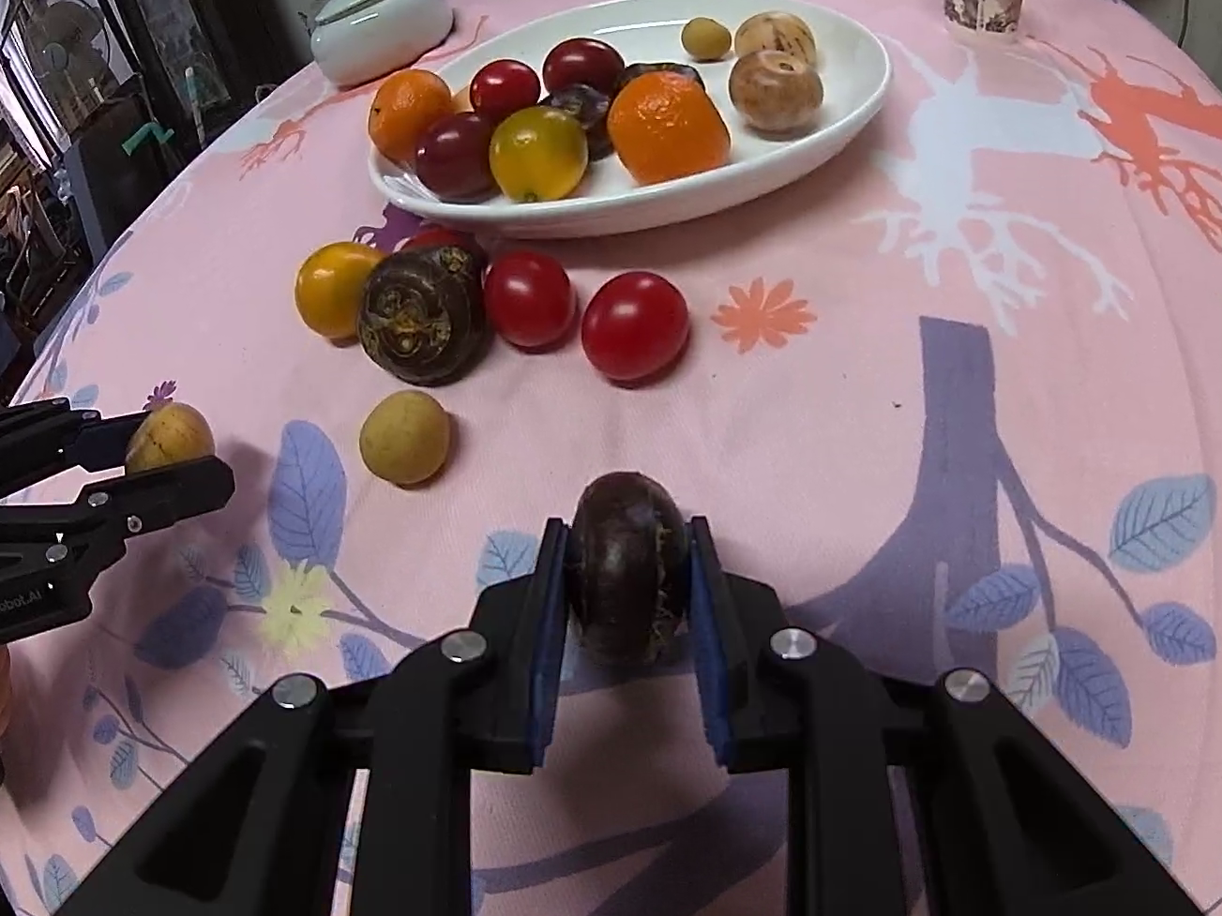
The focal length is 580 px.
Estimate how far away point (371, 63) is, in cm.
41.5
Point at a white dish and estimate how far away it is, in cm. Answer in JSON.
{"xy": [645, 26], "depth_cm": 31.6}
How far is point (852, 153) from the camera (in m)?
0.22
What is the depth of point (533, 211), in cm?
17.6
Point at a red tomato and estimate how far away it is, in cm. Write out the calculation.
Pixel: (635, 326)
Endpoints: (595, 366), (675, 287)
Size in pixels = √((675 − 595)² + (366 − 287)²) = 112 px
True size ≈ 3.2 cm
Depth = focal length × true size / size in pixels = 580 × 3.2 / 112 = 16.6 cm
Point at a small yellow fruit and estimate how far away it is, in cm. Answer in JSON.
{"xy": [405, 436], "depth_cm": 15.4}
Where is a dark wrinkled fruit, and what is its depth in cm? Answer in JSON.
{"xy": [629, 547], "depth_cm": 10.6}
